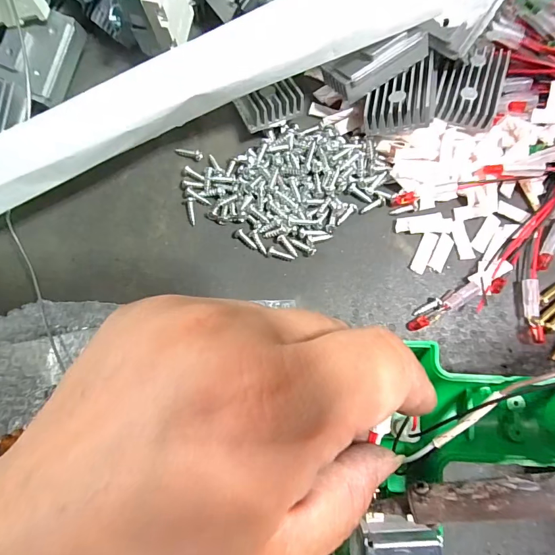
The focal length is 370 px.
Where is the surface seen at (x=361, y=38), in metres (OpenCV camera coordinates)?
(0.037, -0.105, 0.167)

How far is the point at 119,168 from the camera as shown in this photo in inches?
7.77

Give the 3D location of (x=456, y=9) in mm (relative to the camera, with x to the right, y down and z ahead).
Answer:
(85, -126, 180)

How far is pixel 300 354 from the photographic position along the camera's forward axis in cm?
8.1

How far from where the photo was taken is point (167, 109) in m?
0.152

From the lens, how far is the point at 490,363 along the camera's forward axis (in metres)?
0.177

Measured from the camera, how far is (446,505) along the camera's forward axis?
0.116m

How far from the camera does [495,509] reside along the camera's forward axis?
0.110 meters

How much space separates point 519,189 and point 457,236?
0.045 meters

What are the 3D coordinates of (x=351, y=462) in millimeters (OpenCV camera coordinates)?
(23, 57, 111)

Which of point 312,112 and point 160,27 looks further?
point 312,112

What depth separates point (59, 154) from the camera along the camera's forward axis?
0.480 ft

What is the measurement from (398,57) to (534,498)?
0.189 metres

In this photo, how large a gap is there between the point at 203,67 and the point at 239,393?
0.147 m

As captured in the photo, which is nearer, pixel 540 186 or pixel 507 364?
pixel 507 364

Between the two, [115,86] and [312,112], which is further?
[312,112]

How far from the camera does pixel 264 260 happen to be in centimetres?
18.6

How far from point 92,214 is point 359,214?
13.9cm

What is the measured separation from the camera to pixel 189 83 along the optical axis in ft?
0.519

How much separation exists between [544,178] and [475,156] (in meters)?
0.039
